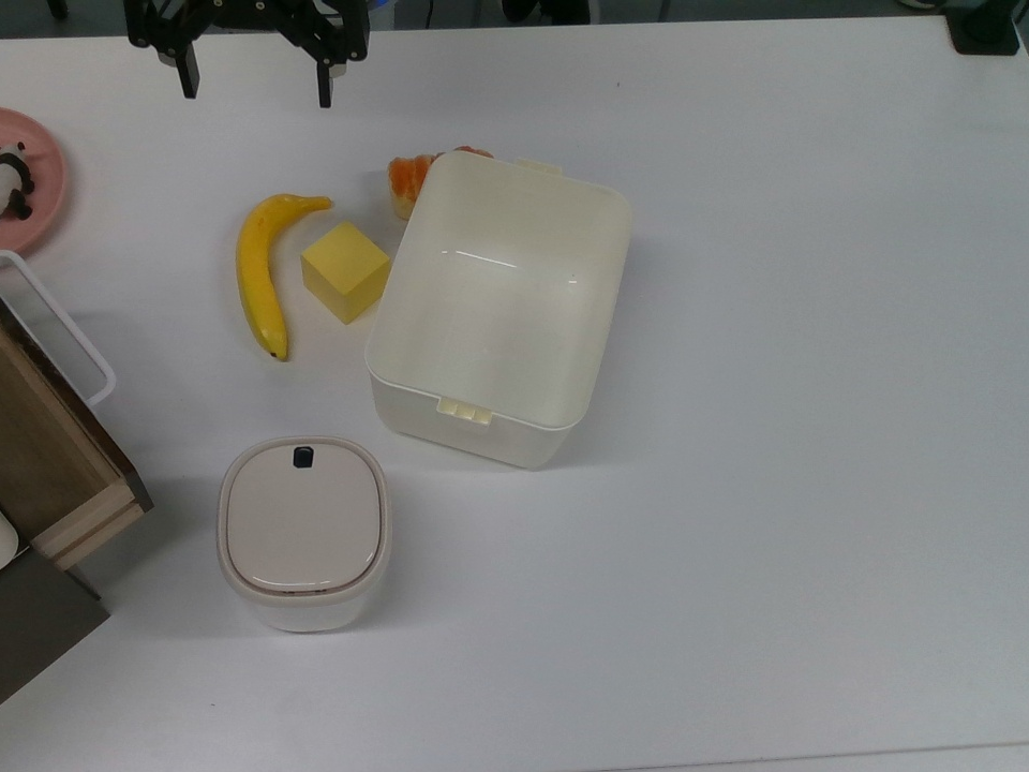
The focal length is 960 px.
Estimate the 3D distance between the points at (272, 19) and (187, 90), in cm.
9.6
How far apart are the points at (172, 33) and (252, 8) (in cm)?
6.4
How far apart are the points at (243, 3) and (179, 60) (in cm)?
6.8
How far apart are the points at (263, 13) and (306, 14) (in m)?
0.036
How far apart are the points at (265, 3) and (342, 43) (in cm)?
5.5
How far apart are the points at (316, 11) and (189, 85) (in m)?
0.102
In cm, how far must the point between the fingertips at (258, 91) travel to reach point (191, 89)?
4.5
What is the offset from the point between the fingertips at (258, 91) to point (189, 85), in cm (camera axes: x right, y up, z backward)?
-4.5, 0.0, 1.5
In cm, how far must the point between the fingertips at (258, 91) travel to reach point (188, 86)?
4.8
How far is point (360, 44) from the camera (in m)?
0.599
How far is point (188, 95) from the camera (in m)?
0.650
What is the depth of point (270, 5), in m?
0.571
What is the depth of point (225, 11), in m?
0.586
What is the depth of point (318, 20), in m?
0.611
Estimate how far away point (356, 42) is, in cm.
59.8
